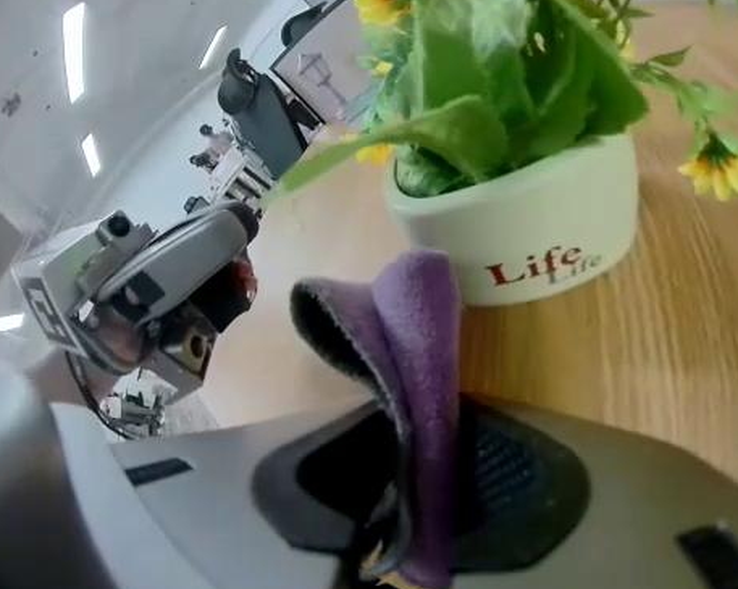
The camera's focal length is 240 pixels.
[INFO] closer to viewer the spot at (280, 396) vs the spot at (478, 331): spot at (478, 331)
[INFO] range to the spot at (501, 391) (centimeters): 10.6
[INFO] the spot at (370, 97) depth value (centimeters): 37.4
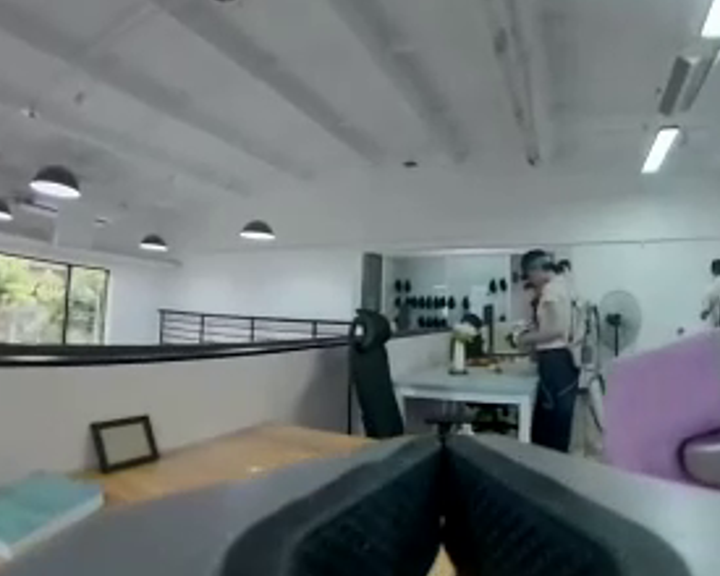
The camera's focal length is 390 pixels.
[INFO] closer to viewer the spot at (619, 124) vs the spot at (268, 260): spot at (619, 124)
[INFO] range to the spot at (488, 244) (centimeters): 554.3
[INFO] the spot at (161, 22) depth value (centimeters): 307.0
